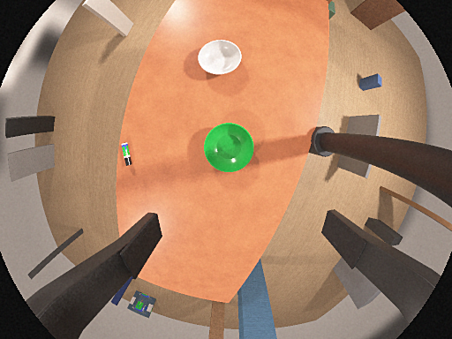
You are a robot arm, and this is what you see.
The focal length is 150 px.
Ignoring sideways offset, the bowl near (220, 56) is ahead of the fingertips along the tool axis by 0.31 metres.
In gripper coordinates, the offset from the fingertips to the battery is 0.32 metres left, 0.02 metres up and 0.30 metres forward.
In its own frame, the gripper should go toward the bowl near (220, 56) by 0.03 metres left and 0.28 metres up.
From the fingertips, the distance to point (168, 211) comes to 0.42 metres.
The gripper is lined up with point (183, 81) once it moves 0.14 metres left and 0.21 metres up.
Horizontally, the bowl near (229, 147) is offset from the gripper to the left.
